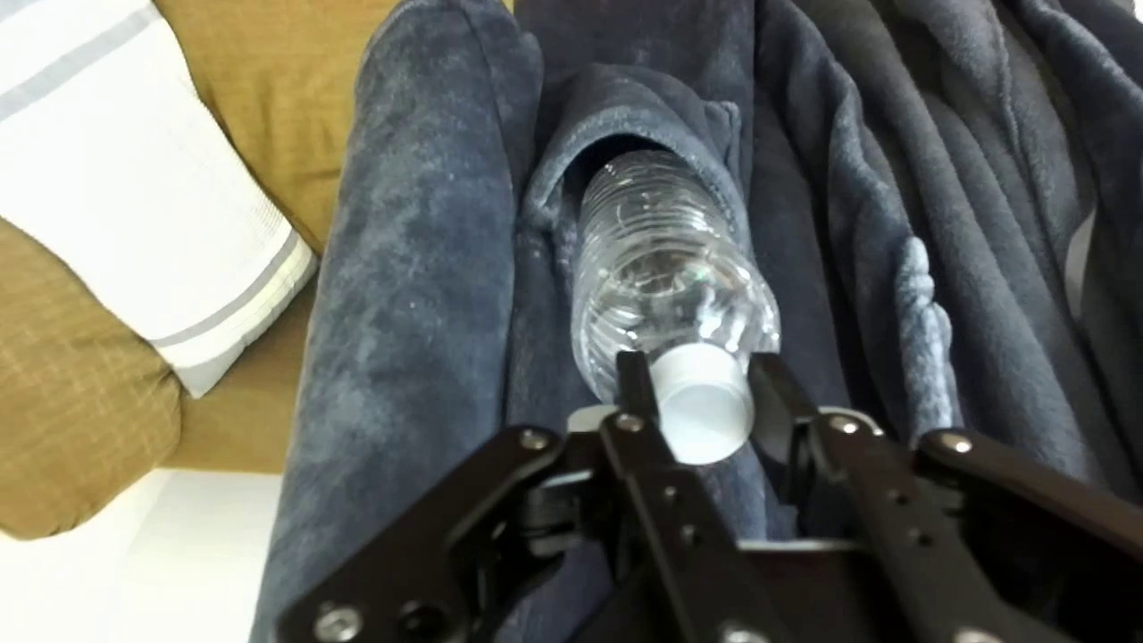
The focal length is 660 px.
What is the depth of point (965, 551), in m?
0.086
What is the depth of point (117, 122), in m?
0.826
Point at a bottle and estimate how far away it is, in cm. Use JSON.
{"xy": [672, 297], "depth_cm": 19.0}
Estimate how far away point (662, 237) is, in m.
0.202
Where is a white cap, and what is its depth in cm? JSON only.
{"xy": [704, 398], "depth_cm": 15.9}
